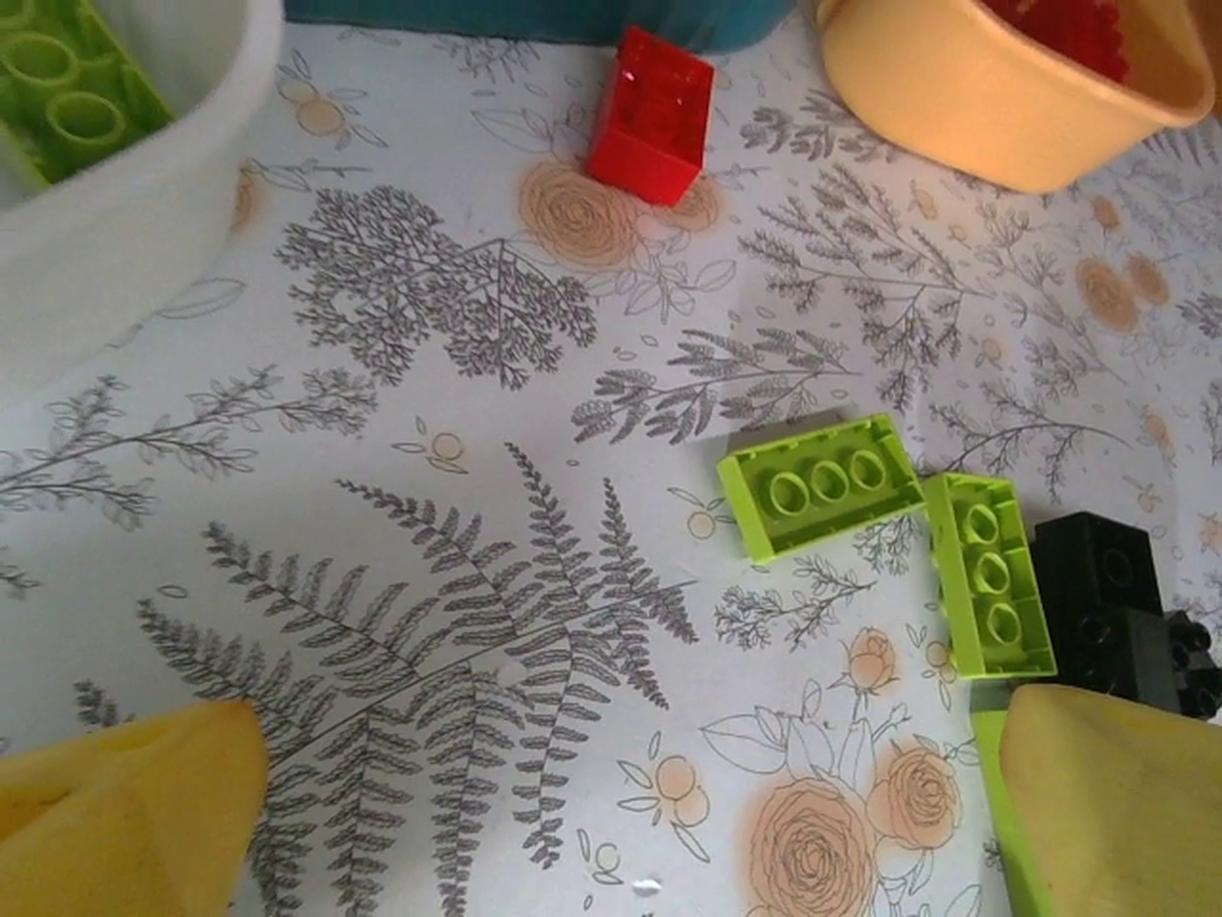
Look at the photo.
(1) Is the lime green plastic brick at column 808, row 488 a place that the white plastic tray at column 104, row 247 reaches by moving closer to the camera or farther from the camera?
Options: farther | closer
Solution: farther
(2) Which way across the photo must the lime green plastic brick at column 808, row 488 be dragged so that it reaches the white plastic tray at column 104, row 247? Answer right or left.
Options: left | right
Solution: left
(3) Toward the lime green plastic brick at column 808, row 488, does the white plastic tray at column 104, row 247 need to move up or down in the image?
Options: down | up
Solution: down
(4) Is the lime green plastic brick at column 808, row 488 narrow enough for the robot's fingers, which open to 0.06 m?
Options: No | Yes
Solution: Yes
